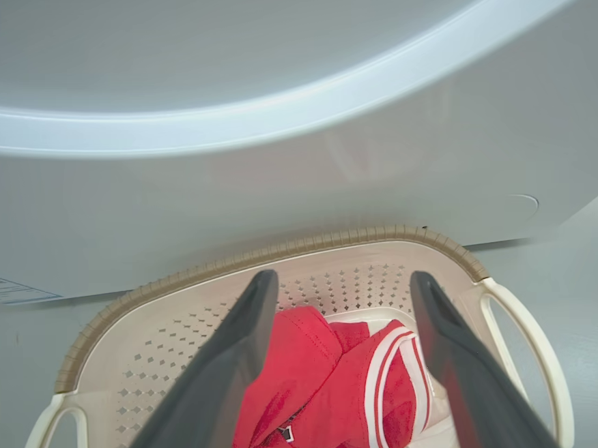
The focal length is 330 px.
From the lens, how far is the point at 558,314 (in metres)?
0.34

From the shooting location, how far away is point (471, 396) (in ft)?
0.18

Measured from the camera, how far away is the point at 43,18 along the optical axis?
0.14 meters

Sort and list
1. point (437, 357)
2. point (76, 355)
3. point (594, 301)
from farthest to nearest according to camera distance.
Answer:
point (594, 301) > point (76, 355) > point (437, 357)

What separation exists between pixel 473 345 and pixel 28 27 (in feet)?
0.64

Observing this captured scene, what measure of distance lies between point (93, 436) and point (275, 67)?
24.5 centimetres

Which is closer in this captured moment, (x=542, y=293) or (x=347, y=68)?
(x=347, y=68)

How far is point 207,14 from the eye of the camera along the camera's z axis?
0.14m

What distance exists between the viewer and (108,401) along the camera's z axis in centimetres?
23.6

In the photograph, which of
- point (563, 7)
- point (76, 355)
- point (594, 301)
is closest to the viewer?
point (563, 7)

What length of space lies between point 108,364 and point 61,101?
0.17 m

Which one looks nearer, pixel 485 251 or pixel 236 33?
pixel 236 33

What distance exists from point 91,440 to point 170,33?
23.6cm

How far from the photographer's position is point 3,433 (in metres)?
0.38

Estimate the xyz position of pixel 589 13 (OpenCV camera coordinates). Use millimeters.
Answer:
(116, -86, 119)

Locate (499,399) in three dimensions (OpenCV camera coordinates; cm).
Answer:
(3.6, 3.2, 5.3)

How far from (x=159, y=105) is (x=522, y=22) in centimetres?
17.1

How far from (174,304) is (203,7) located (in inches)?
7.21

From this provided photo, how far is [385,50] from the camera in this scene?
0.14m

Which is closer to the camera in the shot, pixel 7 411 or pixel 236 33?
pixel 236 33

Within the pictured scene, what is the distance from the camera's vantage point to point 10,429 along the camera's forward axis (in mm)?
375

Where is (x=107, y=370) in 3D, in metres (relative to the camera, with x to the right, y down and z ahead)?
(-0.129, 0.100, 0.237)

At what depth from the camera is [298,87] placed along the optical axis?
0.17 metres
